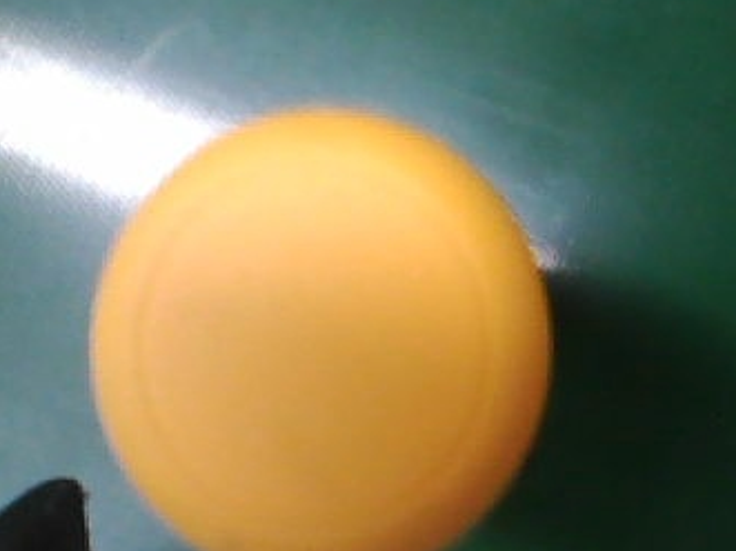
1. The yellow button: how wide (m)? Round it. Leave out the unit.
0.04
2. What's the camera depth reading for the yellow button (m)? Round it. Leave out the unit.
0.09
